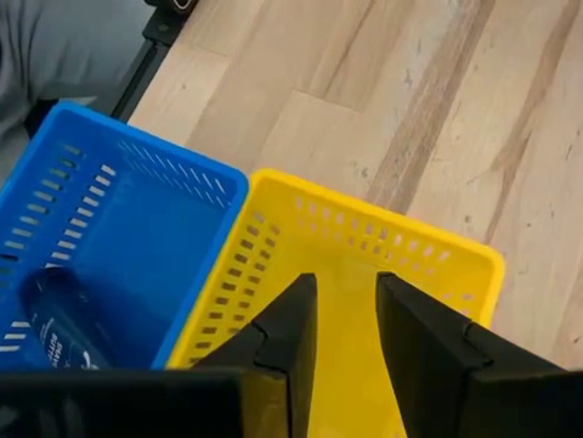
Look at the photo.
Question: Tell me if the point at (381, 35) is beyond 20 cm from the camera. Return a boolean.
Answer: true

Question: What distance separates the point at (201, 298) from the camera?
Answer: 16 cm

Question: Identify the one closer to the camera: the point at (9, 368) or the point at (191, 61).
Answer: the point at (9, 368)

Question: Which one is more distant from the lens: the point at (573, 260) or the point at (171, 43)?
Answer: the point at (171, 43)

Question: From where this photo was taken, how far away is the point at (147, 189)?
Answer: 24 cm

